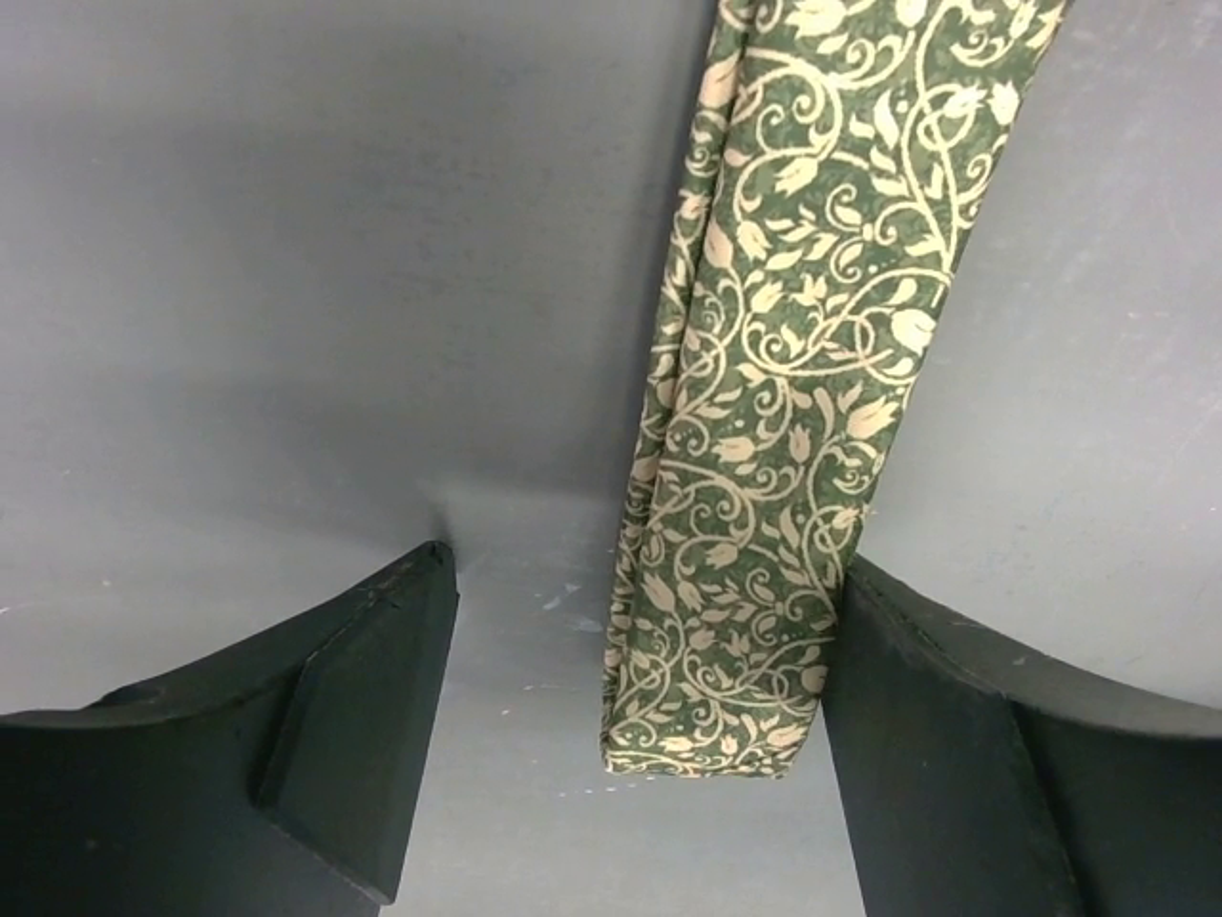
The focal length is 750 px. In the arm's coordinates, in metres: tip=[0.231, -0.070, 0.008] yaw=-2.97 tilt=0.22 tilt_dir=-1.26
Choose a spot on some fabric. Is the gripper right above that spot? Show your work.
Fabric: pixel (850, 128)
Spot straight below the gripper: (625, 555)
Offset right in the image ≈ 0.029 m
Offset up in the image ≈ 0.083 m
Image right, in the arm's axes = (cos(yaw), sin(yaw)) = (cos(-2.97), sin(-2.97)) = (-0.985, -0.171)
Image up, in the arm's axes = (-sin(yaw), cos(yaw)) = (0.171, -0.985)
Move = offset right * image right + offset up * image up = 0.029 * (-0.985, -0.171) + 0.083 * (0.171, -0.985) = (-0.014, -0.087) m
Goal = tip + move = (0.231, -0.070) + (-0.014, -0.087) = (0.217, -0.157) m
Length of the move = sqrt((-0.014)^2 + (-0.087)^2) = 0.088 m
Lined up (within 0.02 m)? 0.088 >= 0.02, so no
